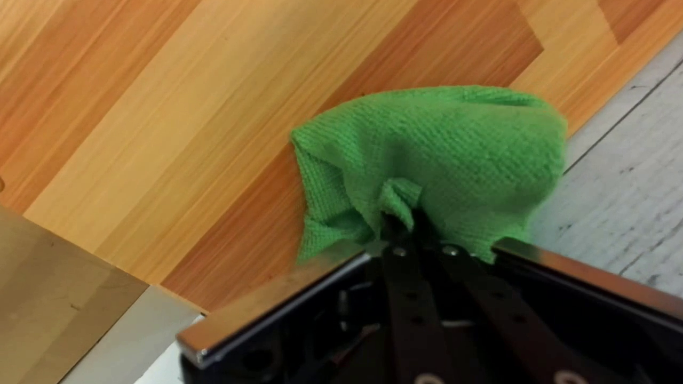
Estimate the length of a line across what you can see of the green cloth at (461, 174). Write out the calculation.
Actual size ≈ 9.5 cm
Edge pixels: (301, 175), (562, 174)
Size in the image = √((562 - 301)² + (175 - 174)²) = 261 px
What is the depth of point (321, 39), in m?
0.151
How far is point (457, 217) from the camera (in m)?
0.139
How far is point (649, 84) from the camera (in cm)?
18.3
